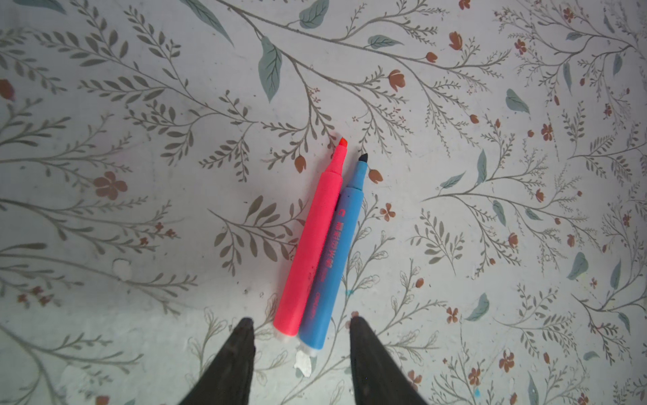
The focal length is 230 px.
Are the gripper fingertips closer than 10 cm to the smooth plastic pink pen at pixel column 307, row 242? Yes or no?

yes

